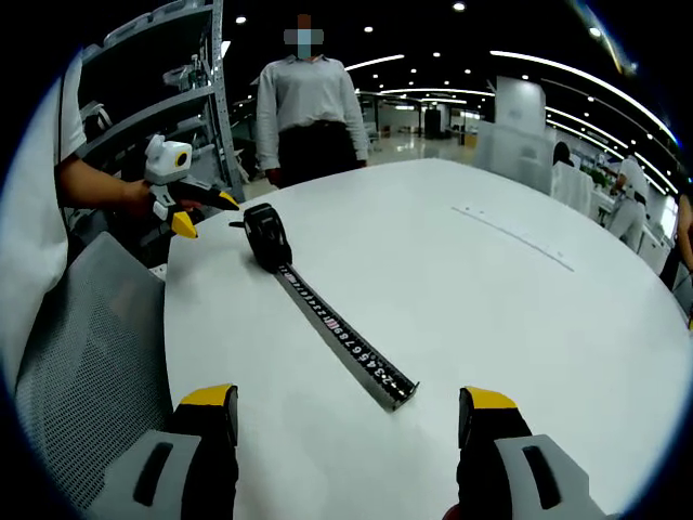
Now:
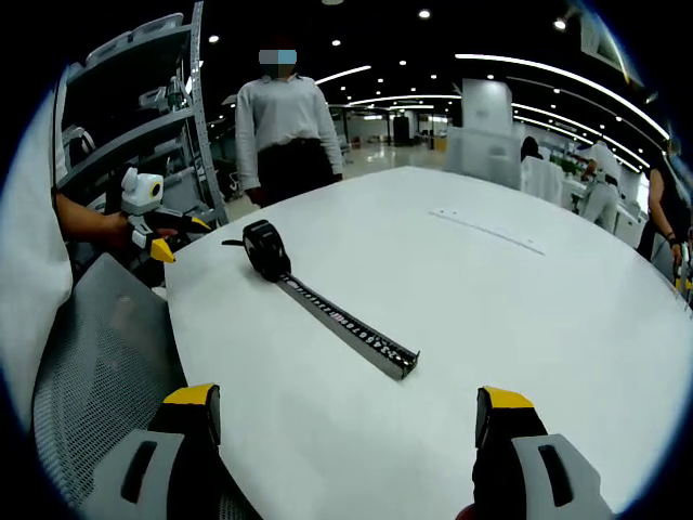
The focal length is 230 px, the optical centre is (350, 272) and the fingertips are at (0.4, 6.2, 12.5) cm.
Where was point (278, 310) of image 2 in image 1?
[274, 302]
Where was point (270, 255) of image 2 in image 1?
[268, 243]
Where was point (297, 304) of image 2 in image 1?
[292, 301]
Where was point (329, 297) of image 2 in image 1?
[326, 296]
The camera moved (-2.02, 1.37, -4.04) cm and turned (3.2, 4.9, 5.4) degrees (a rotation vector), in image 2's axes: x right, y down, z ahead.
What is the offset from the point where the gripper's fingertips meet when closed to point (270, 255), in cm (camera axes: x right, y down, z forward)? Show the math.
Match in image 1: (268, 243)
Lens distortion: small
Without the rotation = (268, 243) rotated by (-3.2, -4.9, -5.4) degrees = (244, 264)
Shift in x = 244 - 270 = -26 px
Pixels from centre = 244 - 350 = -106 px
Depth = (focal length * move right - pixels from centre * move ahead) / shift = (230 * (-2.02) - (-106) * (-4.04)) / (-26) = (-464.6 - 428.24) / (-26) = -892.84 / (-26) = 34.3 cm
Right of the camera ≈ -12.6 cm
Down from the camera ≈ -2.8 cm
Offset = (right, down, depth) - fingertips = (-12.6, -2.8, 34.3) - (0.4, 6.2, 12.5) = (-13.0, -9.0, 21.8) cm
Between the fingers? no
